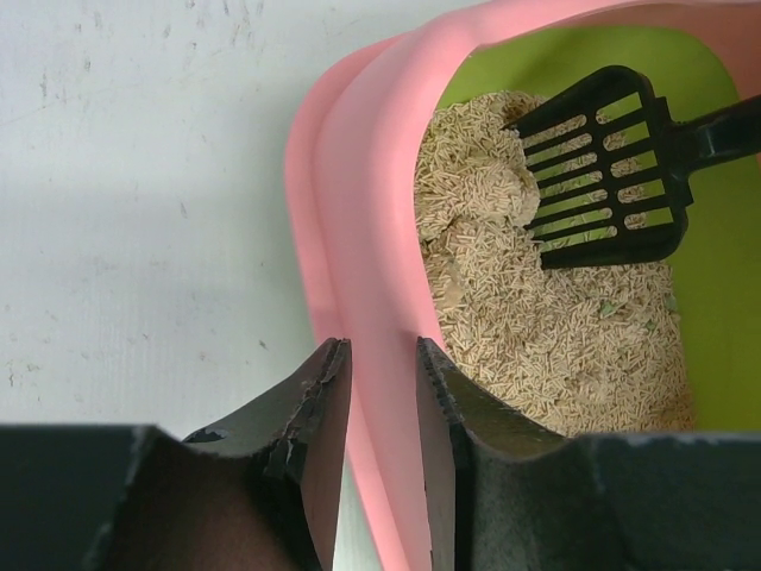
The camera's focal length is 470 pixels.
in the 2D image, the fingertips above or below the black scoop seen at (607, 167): below
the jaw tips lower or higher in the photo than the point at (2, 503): higher
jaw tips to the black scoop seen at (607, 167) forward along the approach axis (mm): 132
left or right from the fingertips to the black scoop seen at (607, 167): right
